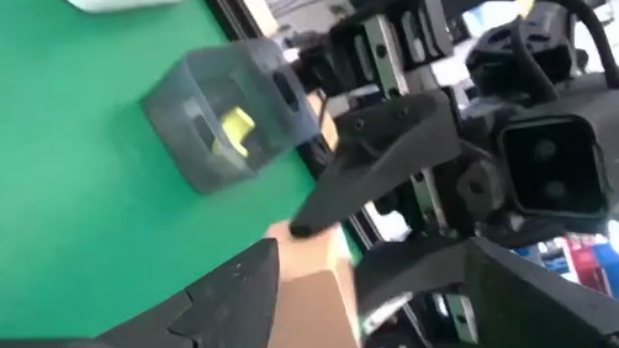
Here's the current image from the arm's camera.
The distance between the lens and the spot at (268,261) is 9.2 cm.
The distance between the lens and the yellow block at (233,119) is 48.8 cm.
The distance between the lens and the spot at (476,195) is 18.1 cm.
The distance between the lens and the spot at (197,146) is 40.1 cm.
